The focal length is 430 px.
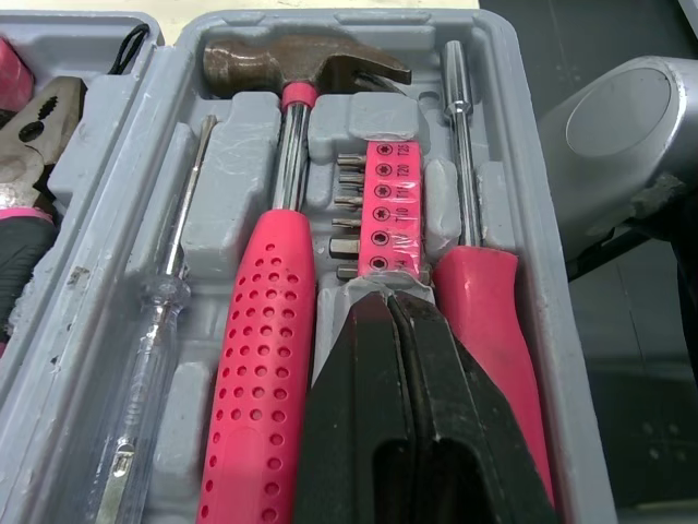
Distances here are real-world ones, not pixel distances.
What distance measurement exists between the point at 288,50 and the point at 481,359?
0.394 ft

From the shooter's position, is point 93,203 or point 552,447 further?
point 93,203

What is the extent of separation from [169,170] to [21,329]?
5.6cm

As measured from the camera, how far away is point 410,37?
15.1 centimetres

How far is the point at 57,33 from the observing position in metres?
0.158

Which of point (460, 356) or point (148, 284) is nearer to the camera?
point (460, 356)

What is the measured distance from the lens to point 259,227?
0.377 feet

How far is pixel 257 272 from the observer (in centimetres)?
10.8

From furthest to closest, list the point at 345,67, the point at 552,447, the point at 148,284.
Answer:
the point at 345,67
the point at 148,284
the point at 552,447

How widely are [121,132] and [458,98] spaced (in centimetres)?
11.0

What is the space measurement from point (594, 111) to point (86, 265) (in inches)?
11.17

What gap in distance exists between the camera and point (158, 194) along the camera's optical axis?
12.1cm

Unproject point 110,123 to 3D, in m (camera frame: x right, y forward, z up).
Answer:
(-0.079, 0.136, 0.046)

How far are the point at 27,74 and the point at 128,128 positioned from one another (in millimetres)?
66

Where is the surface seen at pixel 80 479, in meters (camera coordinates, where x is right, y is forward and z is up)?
(-0.058, 0.088, -0.045)

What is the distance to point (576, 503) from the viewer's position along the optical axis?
0.084m

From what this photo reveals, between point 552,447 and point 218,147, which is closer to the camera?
point 552,447

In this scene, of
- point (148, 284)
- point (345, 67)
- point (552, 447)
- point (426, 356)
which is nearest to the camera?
point (426, 356)

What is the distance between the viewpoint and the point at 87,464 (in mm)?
90

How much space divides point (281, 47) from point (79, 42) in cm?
8.0

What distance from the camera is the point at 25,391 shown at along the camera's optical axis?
9.4cm

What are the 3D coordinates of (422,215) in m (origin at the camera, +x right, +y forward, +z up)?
(0.019, 0.122, 0.014)

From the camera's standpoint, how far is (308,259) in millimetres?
113
